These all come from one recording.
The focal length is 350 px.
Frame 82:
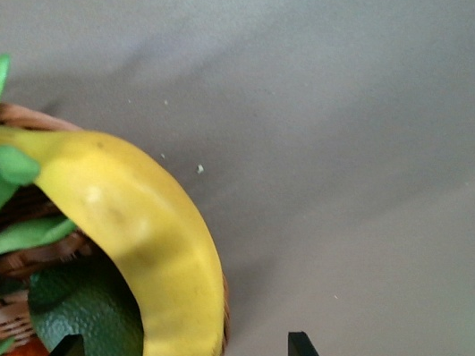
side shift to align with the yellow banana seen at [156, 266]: left by 0.3 inches
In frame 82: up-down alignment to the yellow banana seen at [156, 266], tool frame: up by 1.8 inches
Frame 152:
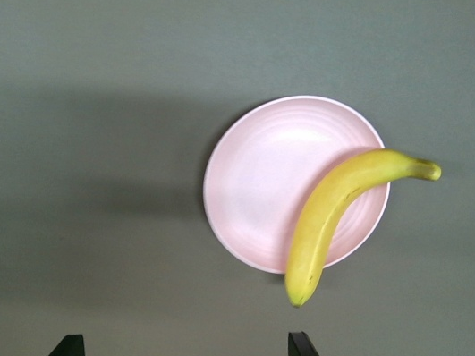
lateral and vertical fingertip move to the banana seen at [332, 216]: right by 5.4 inches, then up by 1.4 inches
